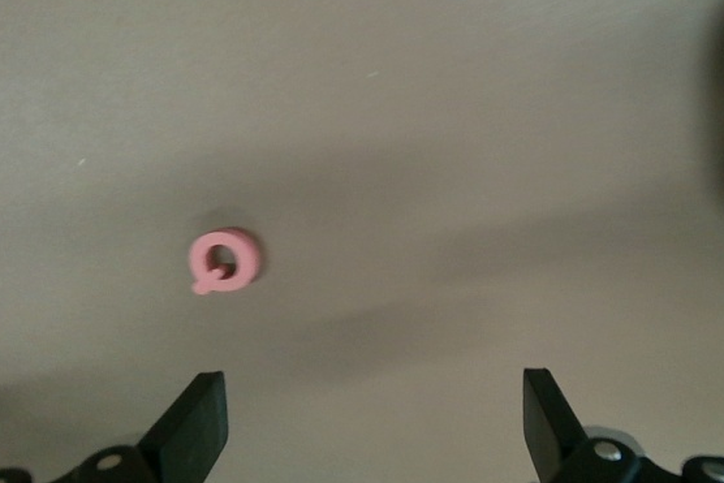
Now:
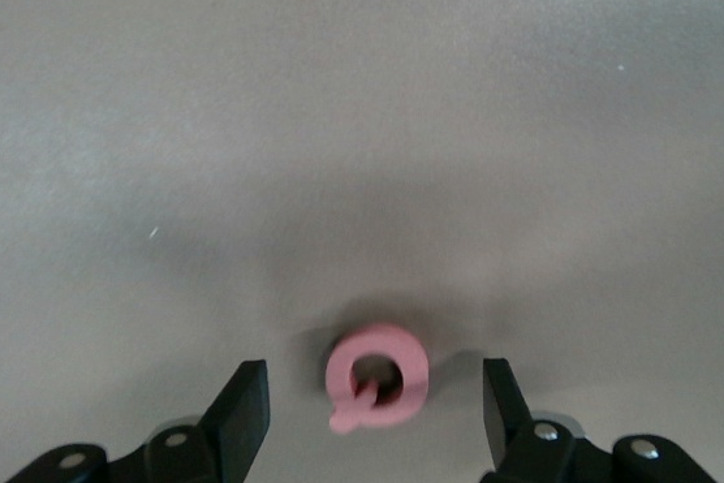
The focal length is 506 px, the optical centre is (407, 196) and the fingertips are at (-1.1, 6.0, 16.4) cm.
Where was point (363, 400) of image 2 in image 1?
[214, 274]
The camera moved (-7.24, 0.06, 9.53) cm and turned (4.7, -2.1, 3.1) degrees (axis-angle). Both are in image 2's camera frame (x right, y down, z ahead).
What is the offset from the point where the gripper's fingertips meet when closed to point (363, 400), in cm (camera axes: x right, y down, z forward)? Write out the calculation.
In image 1: (214, 274)
Lens distortion: small
With the camera's turn undone = (214, 274) rotated by (-4.7, 2.1, -3.1) degrees = (238, 326)
Disparity in x = 238 − 363 = -125 px
Pixels from centre = 238 − 407 = -169 px
Depth = (focal length × move right − pixels from centre × move ahead) ÷ disparity = (506 × (-7.24) − (-169) × 9.53) ÷ (-125) = (-3663.44 − (-1610.57)) ÷ (-125) = -2052.87 ÷ (-125) = 16.4 cm
Right of the camera = (x − centre x) × depth ÷ focal length = (363 − 407) × 16.4 ÷ 506 = -1.4 cm
Down from the camera = (y − centre y) × depth ÷ focal length = (400 − 196) × 16.4 ÷ 506 = 6.6 cm
From the fingertips = (right, down, depth) − fingertips = (-1.4, 6.6, 16.4) − (-1.1, 6.0, 16.4) = (-0.3, 0.6, 0.0) cm
Between the fingers? yes
